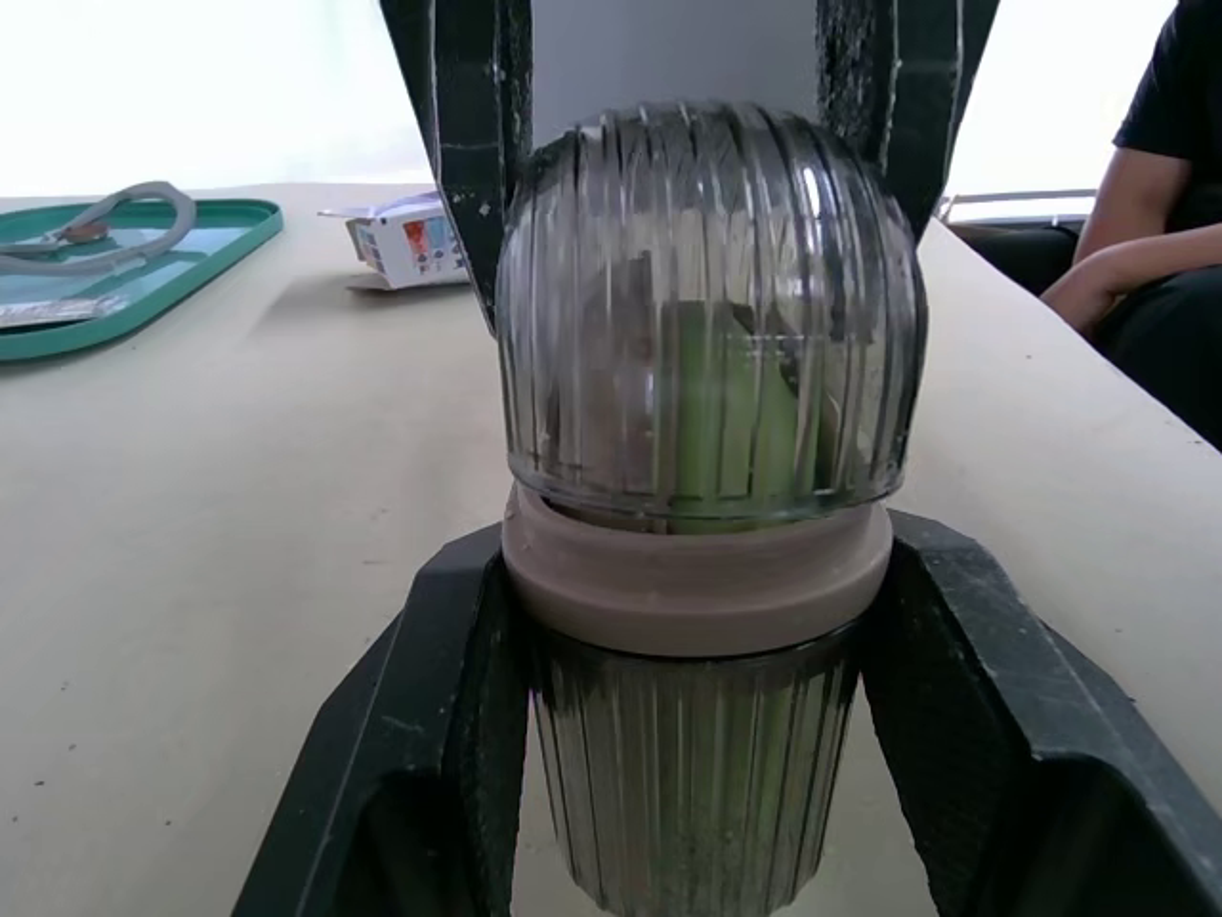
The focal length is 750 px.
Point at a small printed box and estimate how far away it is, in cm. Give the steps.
Position in the image: (405, 239)
Opposite edges: (387, 205), (402, 287)
Apparent size = √((402 - 387)² + (287 - 205)²) = 83 px
Physical size ≈ 3.7 cm
Depth = focal length · physical size / apparent size = 750 · 3.7 / 83 = 33.4 cm
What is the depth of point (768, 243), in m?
0.062
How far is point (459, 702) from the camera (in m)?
0.060
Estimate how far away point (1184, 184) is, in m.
0.911
